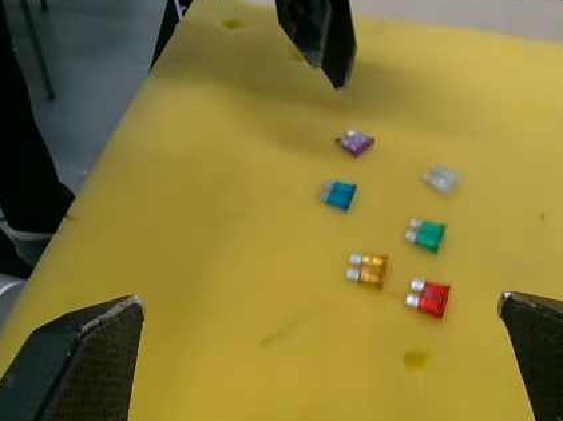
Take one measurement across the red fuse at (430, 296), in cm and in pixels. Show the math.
Real size ≈ 1.7 cm
Edge pixels: (413, 291), (446, 302)
Size in pixels = √((446 - 413)² + (302 - 291)²) = 35 px
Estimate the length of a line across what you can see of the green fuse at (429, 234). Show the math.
Real size ≈ 1.8 cm
Edge pixels: (410, 228), (442, 239)
Size in pixels = √((442 - 410)² + (239 - 228)²) = 34 px
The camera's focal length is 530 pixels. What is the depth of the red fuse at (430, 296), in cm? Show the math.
Distance from the camera = focal length · real size / size in pixels = 530 · 1.7 / 35 = 25.7 cm
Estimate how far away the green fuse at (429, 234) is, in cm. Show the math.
Distance from the camera = focal length · real size / size in pixels = 530 · 1.8 / 34 = 28.1 cm
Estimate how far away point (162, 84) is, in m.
0.360
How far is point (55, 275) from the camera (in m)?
0.262
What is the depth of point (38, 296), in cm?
25.4
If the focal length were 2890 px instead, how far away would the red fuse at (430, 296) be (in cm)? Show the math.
Distance from the camera = focal length · real size / size in pixels = 2890 · 1.7 / 35 = 140.4 cm
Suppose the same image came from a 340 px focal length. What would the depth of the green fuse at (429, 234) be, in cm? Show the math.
Distance from the camera = focal length · real size / size in pixels = 340 · 1.8 / 34 = 18.0 cm
